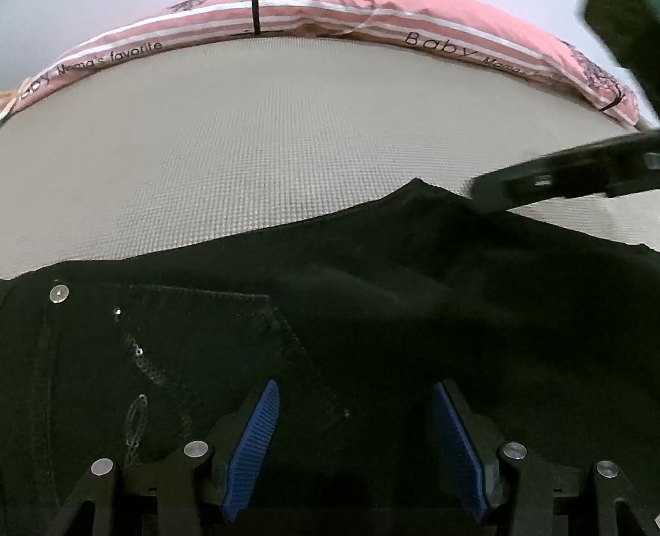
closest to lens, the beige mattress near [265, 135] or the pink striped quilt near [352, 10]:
the beige mattress
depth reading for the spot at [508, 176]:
0.15 metres
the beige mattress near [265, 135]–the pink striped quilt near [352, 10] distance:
0.23 metres
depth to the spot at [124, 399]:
0.11 metres
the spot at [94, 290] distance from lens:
0.13 metres
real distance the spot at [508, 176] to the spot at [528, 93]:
0.34 metres
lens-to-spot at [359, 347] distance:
0.13 metres
